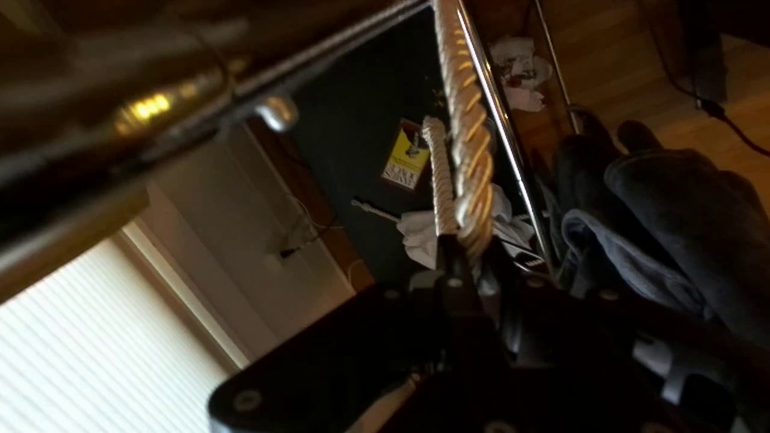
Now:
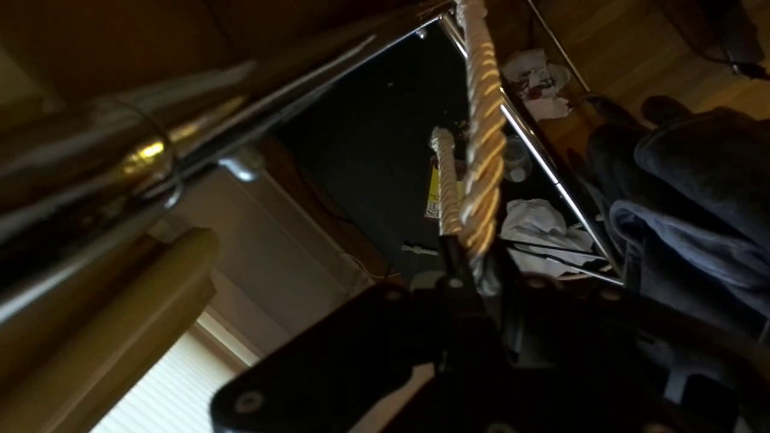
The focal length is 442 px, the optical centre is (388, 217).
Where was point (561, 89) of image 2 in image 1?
[540, 84]
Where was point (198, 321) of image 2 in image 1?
[124, 230]
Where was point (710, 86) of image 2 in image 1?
[672, 115]
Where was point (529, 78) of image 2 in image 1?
[513, 65]
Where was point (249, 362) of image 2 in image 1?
[172, 283]
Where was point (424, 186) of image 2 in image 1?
[387, 148]
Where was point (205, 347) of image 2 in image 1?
[126, 256]
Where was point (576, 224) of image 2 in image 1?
[522, 215]
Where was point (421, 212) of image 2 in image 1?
[379, 172]
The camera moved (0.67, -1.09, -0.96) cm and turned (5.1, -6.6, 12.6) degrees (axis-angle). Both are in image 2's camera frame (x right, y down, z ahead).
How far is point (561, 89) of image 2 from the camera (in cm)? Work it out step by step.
Same point in image 1: (540, 84)
Lens distortion: small
With the camera's turn undone = (540, 84) rotated by (-5.1, 6.6, -12.6) degrees = (565, 85)
Parallax in x = 565 − 561 = 4 px, too small to triangulate
Depth by eye ≈ 144.2 cm
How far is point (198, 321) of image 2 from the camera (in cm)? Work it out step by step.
Same point in image 1: (124, 230)
Lens distortion: small
With the camera's turn undone = (124, 230) rotated by (-5.1, 6.6, -12.6) degrees = (199, 317)
Parallax in y = 317 − 321 = -4 px, too small to triangulate
Depth by eye ≈ 104.0 cm
